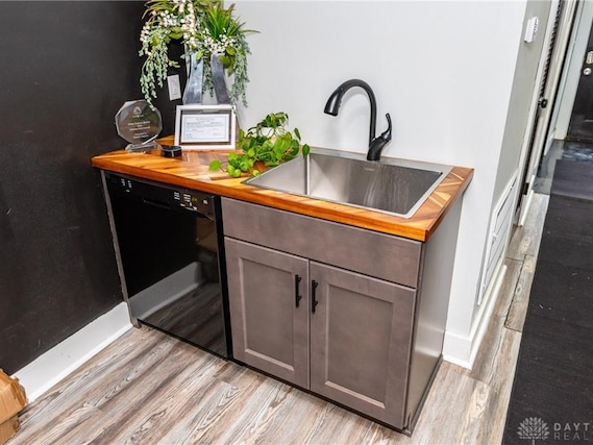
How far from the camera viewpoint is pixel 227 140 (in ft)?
6.75

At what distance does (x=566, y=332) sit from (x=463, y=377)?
2.32ft

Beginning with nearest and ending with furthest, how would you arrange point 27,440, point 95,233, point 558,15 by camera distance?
point 27,440
point 95,233
point 558,15

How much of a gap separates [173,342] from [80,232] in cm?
67

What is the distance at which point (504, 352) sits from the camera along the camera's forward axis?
208 centimetres

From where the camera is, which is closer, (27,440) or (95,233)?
(27,440)

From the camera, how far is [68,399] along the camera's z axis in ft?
6.05

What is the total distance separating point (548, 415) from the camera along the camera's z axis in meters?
1.79

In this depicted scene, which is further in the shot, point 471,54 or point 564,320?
point 564,320

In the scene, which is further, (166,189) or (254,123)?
(254,123)

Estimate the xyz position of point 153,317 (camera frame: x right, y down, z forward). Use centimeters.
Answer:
(-67, 45, 213)

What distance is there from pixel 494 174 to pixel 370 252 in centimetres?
65

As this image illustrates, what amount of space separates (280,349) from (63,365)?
98cm

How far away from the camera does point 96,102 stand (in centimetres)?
185

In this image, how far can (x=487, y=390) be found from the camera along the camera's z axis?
186cm

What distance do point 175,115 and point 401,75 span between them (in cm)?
110

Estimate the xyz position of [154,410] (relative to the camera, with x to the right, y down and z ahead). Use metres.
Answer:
(-0.56, 0.74, 1.79)

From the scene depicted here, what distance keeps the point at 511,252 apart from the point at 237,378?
6.52ft

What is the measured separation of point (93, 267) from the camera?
201 cm

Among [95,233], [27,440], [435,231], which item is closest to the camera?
[435,231]

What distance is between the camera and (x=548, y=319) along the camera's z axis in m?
2.32

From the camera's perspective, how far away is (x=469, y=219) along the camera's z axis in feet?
5.89

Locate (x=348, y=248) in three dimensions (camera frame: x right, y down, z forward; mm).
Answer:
(165, 82, 1425)
